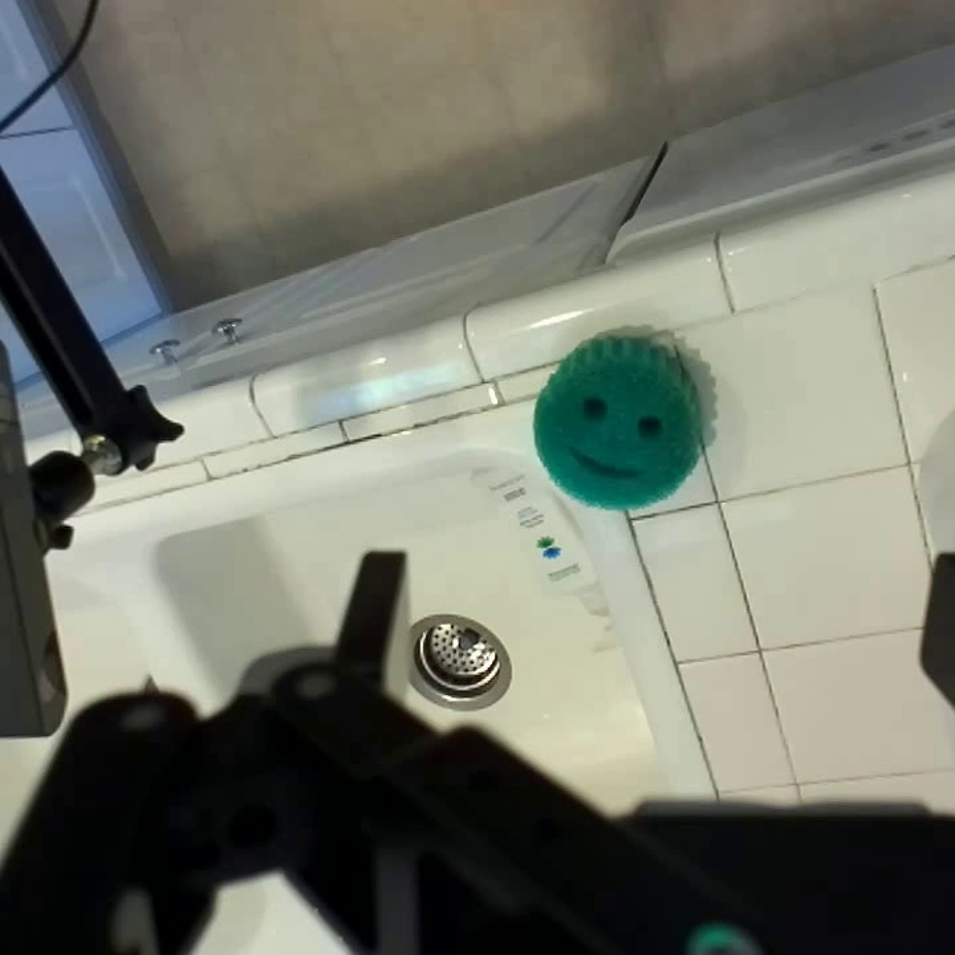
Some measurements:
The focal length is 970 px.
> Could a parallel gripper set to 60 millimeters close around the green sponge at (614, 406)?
Nope.
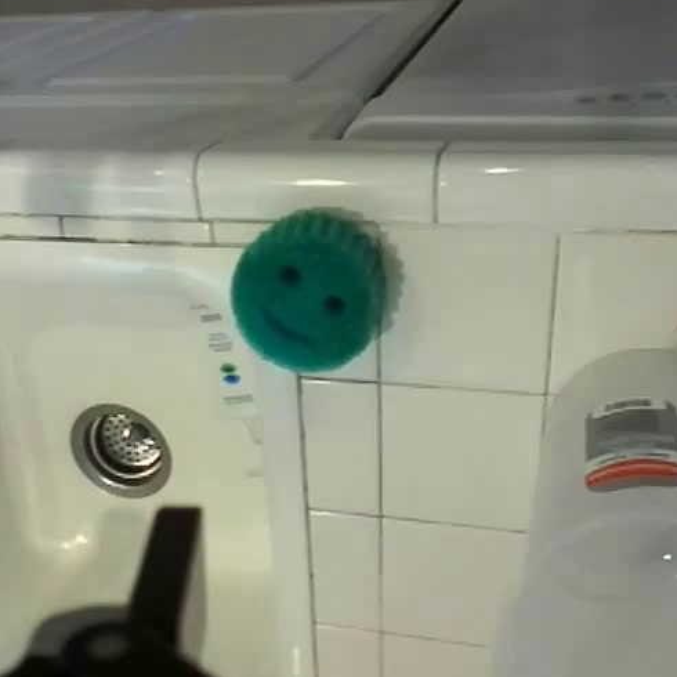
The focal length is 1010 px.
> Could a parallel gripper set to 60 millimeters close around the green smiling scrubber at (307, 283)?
Nope.
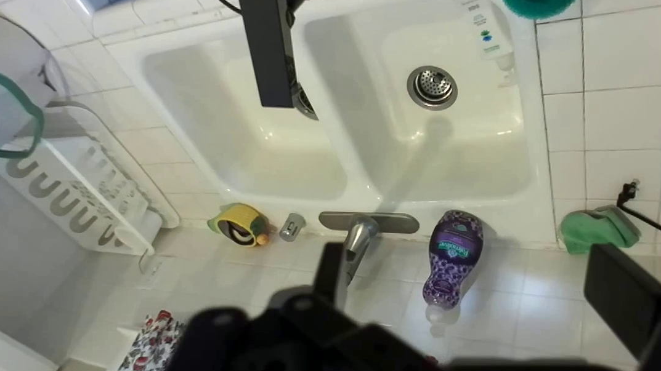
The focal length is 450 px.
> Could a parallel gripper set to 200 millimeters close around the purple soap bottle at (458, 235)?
Yep.
